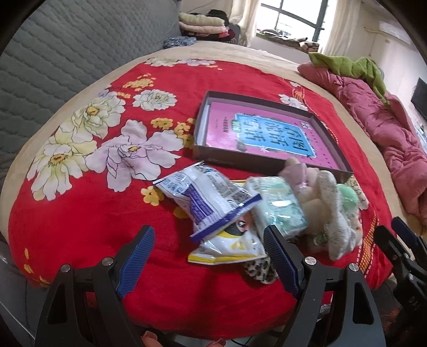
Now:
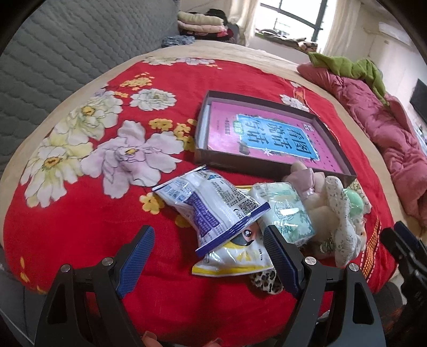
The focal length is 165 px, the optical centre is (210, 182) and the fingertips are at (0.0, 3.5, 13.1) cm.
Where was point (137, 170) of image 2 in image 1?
[139, 165]
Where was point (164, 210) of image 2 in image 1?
[164, 202]
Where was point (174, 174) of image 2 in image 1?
[173, 169]
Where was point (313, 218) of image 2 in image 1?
[306, 211]
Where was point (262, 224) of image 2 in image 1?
[255, 215]
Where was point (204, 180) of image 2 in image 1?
[200, 173]
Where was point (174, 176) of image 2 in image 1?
[174, 171]
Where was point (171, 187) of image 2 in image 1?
[170, 180]
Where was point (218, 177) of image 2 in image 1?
[214, 171]
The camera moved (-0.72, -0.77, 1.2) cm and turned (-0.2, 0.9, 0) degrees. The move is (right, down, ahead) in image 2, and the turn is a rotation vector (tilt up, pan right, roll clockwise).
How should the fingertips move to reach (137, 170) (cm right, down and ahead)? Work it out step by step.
Same point in image 1: (139, 165)
Lens distortion: small
Corrected for the turn = (139, 165) rotated by (0.2, -0.9, 0) degrees = (136, 164)
Shift in y = 164 - 170 = -6 px, too small to triangulate
Depth ≈ 19.2 cm
Right of the camera ≈ -9.2 cm
Down from the camera ≈ -1.6 cm
Offset = (right, down, depth) - fingertips = (-9.2, -1.6, 19.2) - (0.0, 3.5, 13.1) = (-9.2, -5.1, 6.1) cm
Between the fingers? no
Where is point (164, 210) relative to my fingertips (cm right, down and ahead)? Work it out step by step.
Same point in image 1: (164, 202)
Lens distortion: small
Corrected for the turn = (164, 202) rotated by (0.2, -0.9, 0) degrees = (161, 202)
Shift in y = 202 - 210 = -8 px, too small to triangulate
Depth ≈ 17.8 cm
Right of the camera = (x - centre x) × depth / focal length = (164 - 210) × 17.8 / 165 = -5.0 cm
Down from the camera = (y - centre y) × depth / focal length = (210 - 182) × 17.8 / 165 = 3.0 cm
Offset = (right, down, depth) - fingertips = (-5.0, 3.0, 17.8) - (0.0, 3.5, 13.1) = (-5.0, -0.5, 4.7) cm
Between the fingers? no
